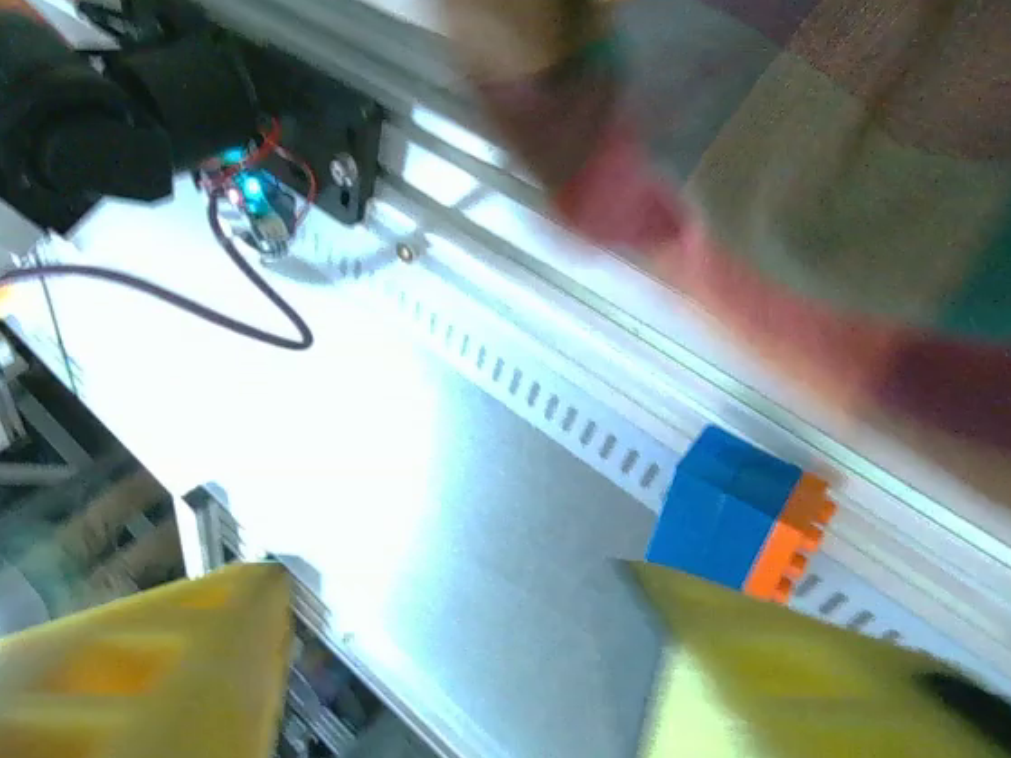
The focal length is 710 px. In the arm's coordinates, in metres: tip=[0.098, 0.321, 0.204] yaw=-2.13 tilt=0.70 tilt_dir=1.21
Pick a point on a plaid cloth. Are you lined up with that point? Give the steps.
Plaid cloth: at (760, 98)
Going straight down, the gripper lands at: (842, 188)
Offset right in the picture ≈ -0.031 m
Offset up in the picture ≈ 0.019 m
Picture right, in the arm's axes = (cos(yaw), sin(yaw)) = (cos(-2.13), sin(-2.13)) = (-0.531, -0.848)
Picture up, in the arm's axes = (-sin(yaw), cos(yaw)) = (0.848, -0.531)
Move = offset right * picture right + offset up * picture up = -0.031 * (-0.531, -0.848) + 0.019 * (0.848, -0.531) = (0.033, 0.016) m
New position = tip + move = (0.098, 0.321) + (0.033, 0.016) = (0.131, 0.337) m
Length of the move = sqrt(0.033^2 + 0.016^2) = 0.037 m
Lined up (within 0.02 m)? 0.037 >= 0.02, so no
